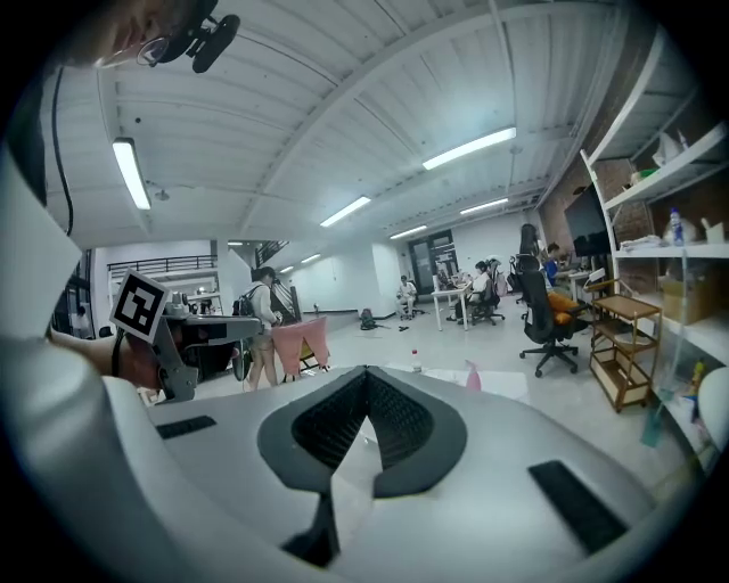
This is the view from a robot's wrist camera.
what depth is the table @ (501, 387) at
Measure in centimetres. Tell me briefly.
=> The table @ (501, 387) appears at a camera distance of 72.8 cm.
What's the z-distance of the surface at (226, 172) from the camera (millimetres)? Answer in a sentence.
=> In this image, the depth of the surface at (226, 172) is roughly 1647 mm.
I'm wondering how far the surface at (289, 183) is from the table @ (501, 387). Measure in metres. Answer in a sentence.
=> In the real scene, the table @ (501, 387) and the surface at (289, 183) are separated by 3.334 m, point to point.
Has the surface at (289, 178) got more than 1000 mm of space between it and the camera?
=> yes
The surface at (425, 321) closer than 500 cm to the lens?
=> yes
